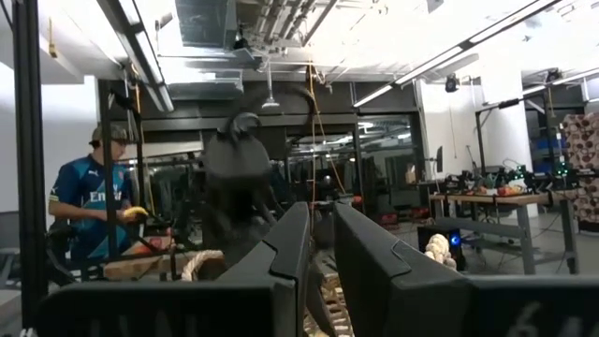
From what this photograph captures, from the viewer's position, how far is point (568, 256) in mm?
2945

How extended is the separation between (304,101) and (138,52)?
117.46 inches

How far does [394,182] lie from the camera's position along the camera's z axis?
5288mm

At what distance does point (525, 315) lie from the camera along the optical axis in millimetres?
36

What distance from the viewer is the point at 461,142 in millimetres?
4899

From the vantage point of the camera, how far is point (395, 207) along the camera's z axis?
5.243 meters

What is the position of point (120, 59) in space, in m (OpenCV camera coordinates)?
(-2.228, -1.338, 3.787)

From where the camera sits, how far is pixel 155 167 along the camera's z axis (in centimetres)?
458.3

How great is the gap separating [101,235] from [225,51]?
8.206ft

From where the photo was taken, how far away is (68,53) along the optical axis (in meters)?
3.529

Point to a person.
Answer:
[94,206]

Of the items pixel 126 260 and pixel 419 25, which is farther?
pixel 419 25

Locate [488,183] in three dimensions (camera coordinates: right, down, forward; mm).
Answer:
(2176, 205, 3448)

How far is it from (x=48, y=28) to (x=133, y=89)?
1049mm

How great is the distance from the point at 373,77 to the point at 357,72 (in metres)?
0.388

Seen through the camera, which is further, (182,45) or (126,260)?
(182,45)

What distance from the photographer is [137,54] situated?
2.563m

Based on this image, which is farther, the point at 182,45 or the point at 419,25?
the point at 419,25
